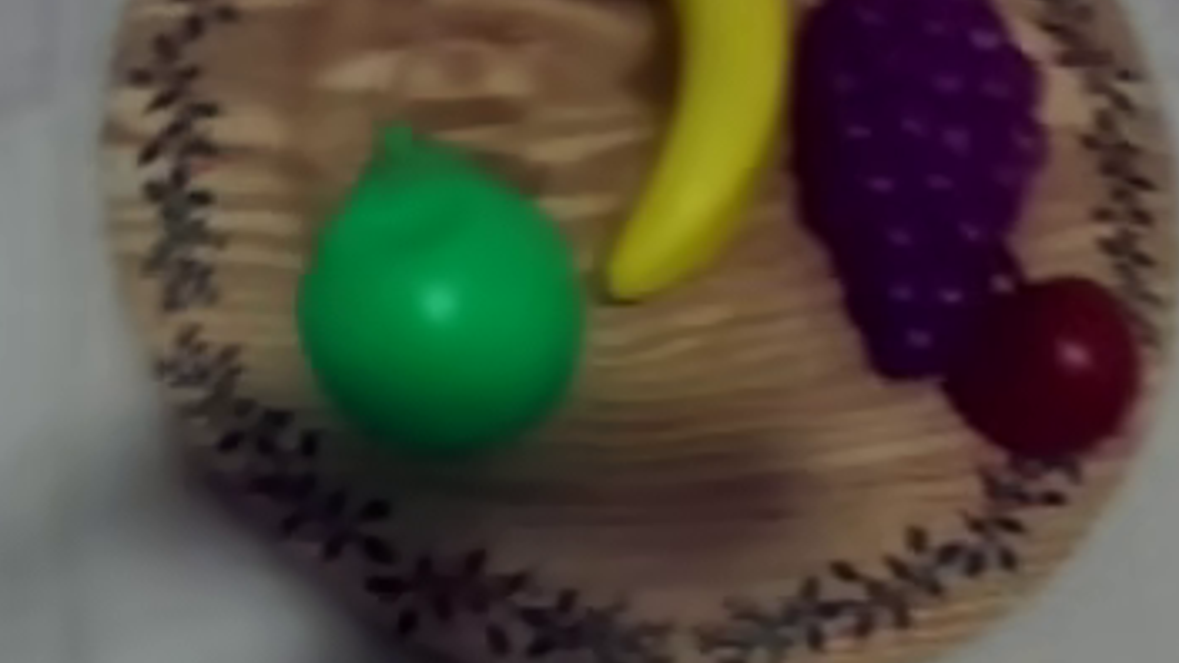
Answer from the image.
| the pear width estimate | 2.5 inches |
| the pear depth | 10.3 inches |
